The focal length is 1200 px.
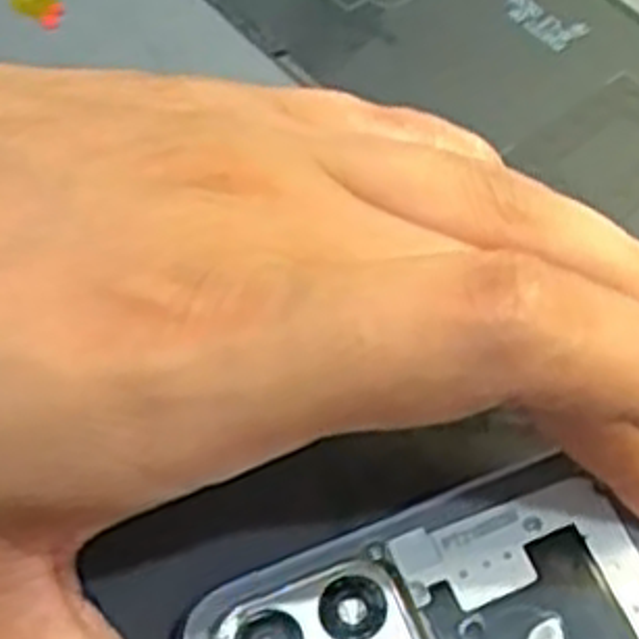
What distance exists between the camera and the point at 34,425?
144mm

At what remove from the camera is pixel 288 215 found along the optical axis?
0.516 ft

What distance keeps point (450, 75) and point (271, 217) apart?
4.23 inches

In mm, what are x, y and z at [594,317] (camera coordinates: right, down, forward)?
(33, 0, 142)

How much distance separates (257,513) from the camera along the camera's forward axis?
7.67 inches

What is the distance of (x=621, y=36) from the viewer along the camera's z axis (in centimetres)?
25.3

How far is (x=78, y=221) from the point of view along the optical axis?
0.15m

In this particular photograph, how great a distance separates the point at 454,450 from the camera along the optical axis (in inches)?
7.93

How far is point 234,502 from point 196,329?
0.06m

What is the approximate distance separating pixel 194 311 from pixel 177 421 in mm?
13

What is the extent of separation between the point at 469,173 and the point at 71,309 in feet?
0.20

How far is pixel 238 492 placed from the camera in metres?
0.20

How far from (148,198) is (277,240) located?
0.02 metres

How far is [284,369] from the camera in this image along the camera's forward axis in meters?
0.14

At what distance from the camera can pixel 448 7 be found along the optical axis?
10.28 inches

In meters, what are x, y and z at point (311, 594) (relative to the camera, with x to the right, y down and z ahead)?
(-0.001, 0.039, 0.178)

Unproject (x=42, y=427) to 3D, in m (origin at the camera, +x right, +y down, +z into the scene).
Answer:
(-0.031, 0.012, 0.144)
